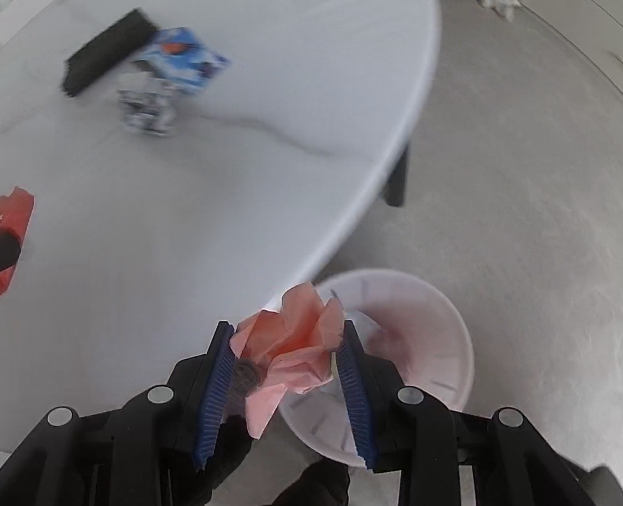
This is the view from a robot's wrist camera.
<question>How far is pixel (389, 377) from me, looking through this camera in m? Return JSON.</question>
<answer>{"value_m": 0.086}</answer>
<question>Between pixel (415, 262) and pixel (389, 377), how far is it in m? Return JSON.</question>
<answer>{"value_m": 0.897}</answer>
<question>Between pixel (154, 3) and pixel (388, 99), which is further from where the shot was taken? Return JSON.</question>
<answer>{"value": "pixel (154, 3)"}</answer>
<question>what depth is pixel (536, 142) at
Report lengths in m. Return JSON.</question>
<answer>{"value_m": 0.980}</answer>
<question>Hey, which is nearer the camera, pixel (415, 262) or pixel (150, 377)? Return JSON.</question>
<answer>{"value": "pixel (150, 377)"}</answer>
<question>What's the camera's distance to pixel (299, 49) in m? Return JSON.</question>
<answer>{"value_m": 0.264}</answer>
